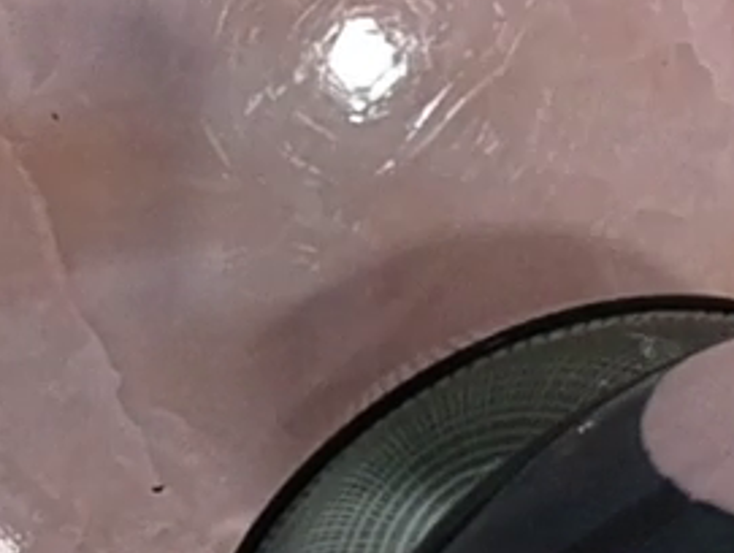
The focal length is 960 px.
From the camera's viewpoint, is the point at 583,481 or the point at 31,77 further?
the point at 31,77

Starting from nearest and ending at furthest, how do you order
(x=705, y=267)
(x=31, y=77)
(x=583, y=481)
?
1. (x=583, y=481)
2. (x=31, y=77)
3. (x=705, y=267)

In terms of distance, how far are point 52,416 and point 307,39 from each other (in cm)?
7.7

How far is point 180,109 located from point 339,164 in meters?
0.028

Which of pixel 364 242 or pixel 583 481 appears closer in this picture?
pixel 583 481

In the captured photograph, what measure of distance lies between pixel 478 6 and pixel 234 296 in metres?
0.063

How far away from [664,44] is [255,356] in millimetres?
90

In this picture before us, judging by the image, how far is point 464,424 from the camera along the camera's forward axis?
0.347 feet

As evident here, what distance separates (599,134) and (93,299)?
0.091 metres

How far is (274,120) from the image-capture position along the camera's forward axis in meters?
0.154

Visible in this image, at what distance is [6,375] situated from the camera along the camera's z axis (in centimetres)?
15.5

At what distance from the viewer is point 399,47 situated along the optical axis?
0.155 meters

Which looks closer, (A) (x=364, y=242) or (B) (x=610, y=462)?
(B) (x=610, y=462)

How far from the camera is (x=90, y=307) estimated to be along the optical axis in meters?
0.155

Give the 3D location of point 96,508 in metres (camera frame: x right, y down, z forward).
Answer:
(-0.048, 0.041, 0.162)

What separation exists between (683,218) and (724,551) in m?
0.114

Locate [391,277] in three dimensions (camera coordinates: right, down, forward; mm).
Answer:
(4, 0, 162)

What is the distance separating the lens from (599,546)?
0.069 m

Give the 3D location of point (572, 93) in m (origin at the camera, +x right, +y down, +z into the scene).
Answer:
(0.035, -0.031, 0.160)

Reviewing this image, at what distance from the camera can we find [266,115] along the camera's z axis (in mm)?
154

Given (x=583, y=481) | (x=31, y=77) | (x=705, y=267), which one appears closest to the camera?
(x=583, y=481)

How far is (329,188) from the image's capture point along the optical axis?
0.157 m

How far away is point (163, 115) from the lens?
0.497 ft
